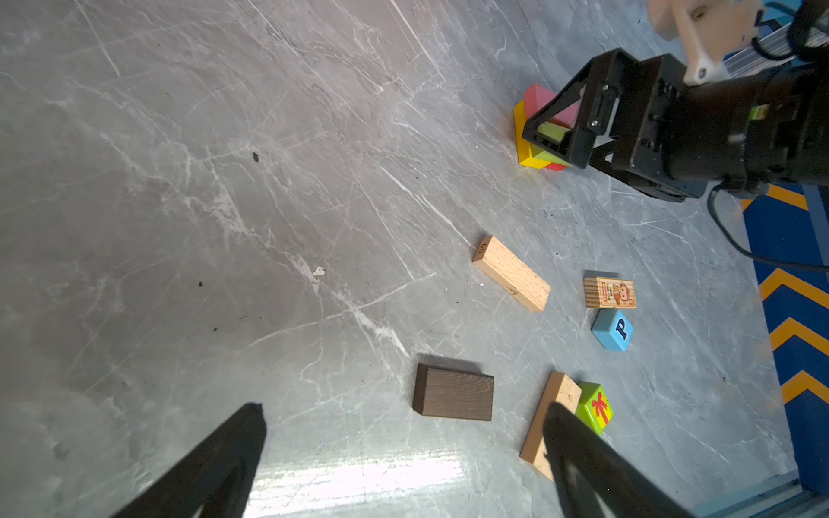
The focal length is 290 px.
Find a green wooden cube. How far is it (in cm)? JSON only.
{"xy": [594, 411], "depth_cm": 25.3}
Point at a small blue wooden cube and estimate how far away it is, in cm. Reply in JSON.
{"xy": [611, 328], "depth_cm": 28.4}
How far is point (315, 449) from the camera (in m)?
0.18
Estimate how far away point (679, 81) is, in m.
0.19
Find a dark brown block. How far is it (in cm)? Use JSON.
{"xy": [453, 393], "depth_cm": 20.7}
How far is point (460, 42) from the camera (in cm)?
29.5
